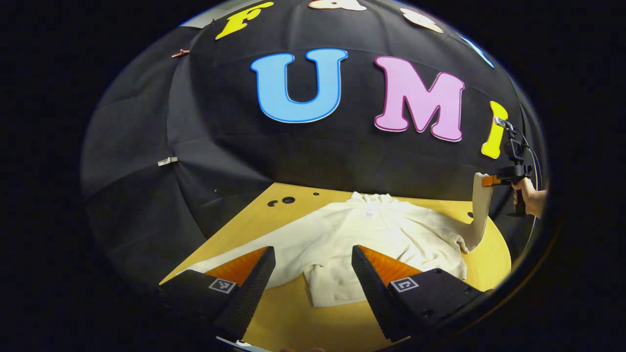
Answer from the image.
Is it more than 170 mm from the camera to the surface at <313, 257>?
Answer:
Yep
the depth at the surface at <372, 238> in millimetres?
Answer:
~401 mm
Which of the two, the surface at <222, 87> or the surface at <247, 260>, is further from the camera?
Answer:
The surface at <222, 87>
